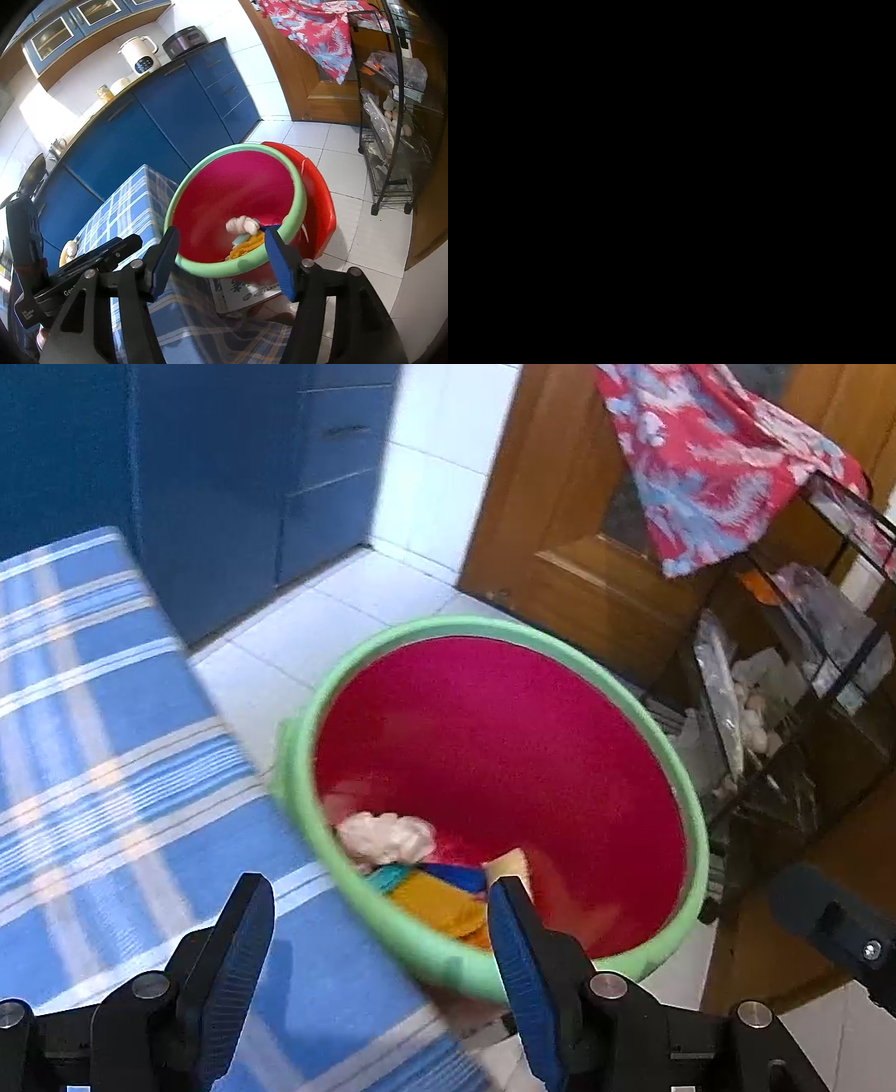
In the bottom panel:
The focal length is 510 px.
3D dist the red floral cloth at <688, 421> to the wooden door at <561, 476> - 0.39 m
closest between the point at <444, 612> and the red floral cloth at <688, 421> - the red floral cloth at <688, 421>
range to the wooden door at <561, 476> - 1.07 m
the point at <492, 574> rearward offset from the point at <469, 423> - 0.21 m
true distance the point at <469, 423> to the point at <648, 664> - 0.75 m
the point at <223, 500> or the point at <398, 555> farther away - the point at <398, 555>
